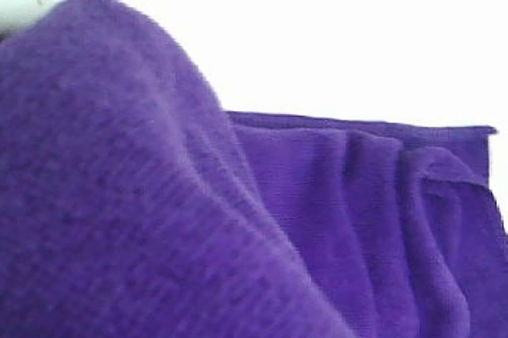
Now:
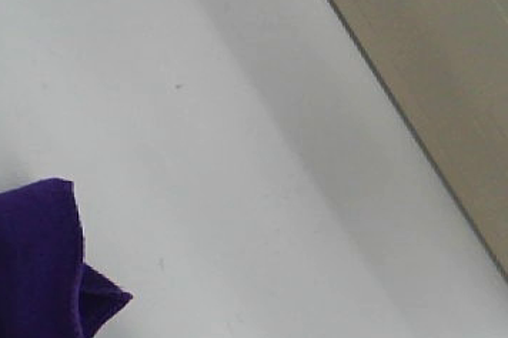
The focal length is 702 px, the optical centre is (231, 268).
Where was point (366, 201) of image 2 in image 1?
out of view
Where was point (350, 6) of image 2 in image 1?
out of view
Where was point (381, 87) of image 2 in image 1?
out of view
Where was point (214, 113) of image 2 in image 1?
out of view
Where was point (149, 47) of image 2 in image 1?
out of view
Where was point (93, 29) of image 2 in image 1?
out of view
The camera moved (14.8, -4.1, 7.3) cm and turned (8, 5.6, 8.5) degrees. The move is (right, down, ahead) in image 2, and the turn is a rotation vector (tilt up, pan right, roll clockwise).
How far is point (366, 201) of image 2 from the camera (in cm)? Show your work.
Same point in image 1: out of view, so can't triangulate
Depth ≈ 37.7 cm
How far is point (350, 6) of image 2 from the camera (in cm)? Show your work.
Same point in image 1: out of view, so can't triangulate
Depth ≈ 39.8 cm
